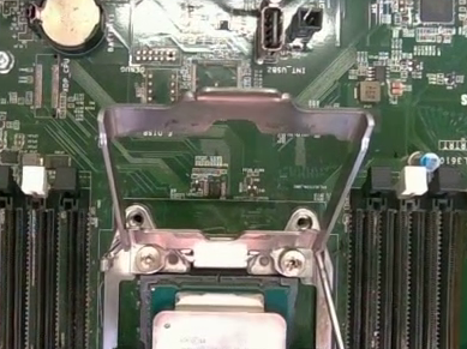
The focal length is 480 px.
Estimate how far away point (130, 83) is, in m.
0.160
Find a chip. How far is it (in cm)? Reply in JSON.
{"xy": [437, 1], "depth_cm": 16.0}
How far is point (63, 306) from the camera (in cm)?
15.8
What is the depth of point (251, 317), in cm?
15.1
